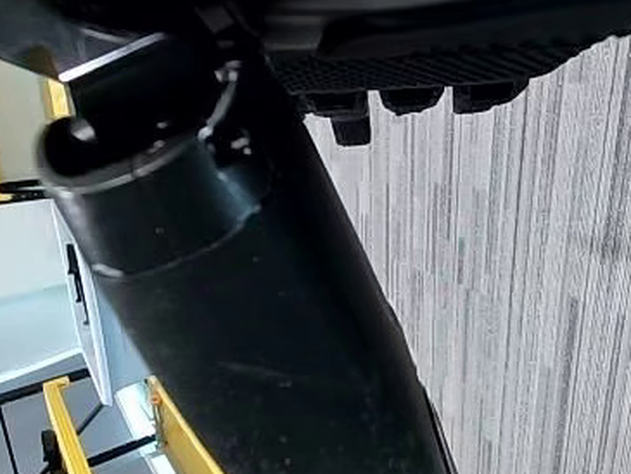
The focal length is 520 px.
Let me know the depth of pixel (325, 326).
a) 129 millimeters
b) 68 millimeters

b) 68 millimeters

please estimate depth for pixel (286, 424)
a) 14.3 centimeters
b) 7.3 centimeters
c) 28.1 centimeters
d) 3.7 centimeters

b) 7.3 centimeters

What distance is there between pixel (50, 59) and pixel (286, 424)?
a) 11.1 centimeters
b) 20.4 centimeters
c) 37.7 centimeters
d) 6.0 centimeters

d) 6.0 centimeters

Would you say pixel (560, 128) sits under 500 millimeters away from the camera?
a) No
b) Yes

a) No

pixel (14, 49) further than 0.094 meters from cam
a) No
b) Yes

a) No

